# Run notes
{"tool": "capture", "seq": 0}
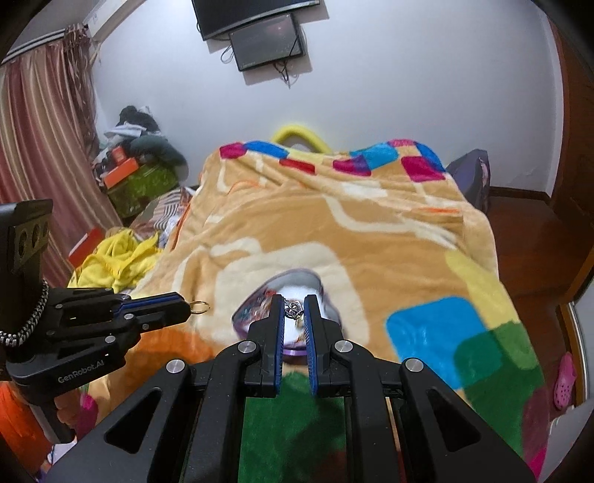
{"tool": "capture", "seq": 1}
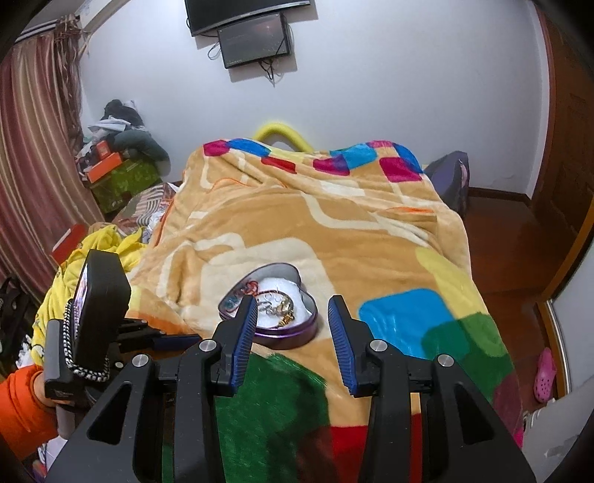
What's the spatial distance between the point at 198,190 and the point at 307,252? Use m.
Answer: about 0.432 meters
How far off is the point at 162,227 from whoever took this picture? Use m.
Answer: about 0.593 meters
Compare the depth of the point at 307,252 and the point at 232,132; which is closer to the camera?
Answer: the point at 307,252
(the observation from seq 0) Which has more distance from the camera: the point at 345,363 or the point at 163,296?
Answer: the point at 163,296
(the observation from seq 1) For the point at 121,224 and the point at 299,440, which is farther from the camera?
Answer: the point at 121,224
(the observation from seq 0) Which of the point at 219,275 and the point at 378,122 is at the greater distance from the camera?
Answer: the point at 378,122
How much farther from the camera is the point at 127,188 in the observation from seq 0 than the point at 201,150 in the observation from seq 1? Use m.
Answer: 0.628 meters
